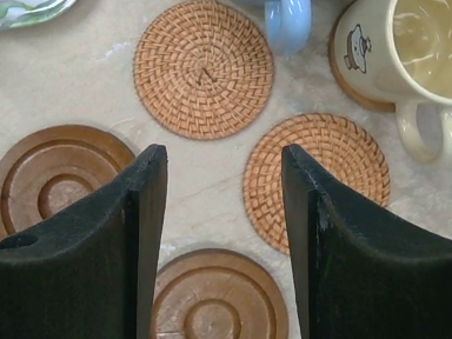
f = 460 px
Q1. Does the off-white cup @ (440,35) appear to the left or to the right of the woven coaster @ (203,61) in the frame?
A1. right

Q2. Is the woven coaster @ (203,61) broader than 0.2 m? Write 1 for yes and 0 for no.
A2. 0

